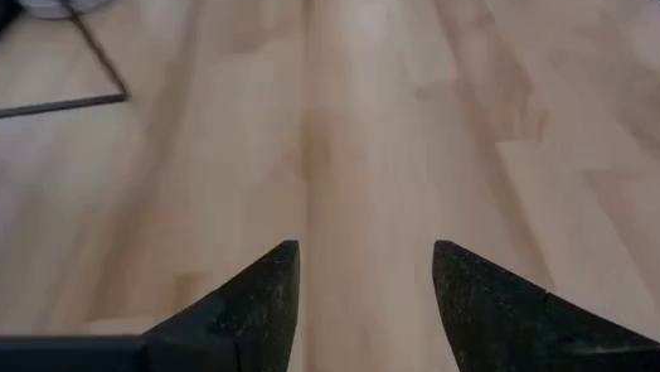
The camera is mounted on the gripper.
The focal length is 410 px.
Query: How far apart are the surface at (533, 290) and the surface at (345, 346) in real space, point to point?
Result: Around 15.2 cm.
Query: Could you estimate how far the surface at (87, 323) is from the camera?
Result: Around 23.8 cm.
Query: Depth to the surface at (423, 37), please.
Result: Around 38.2 cm.
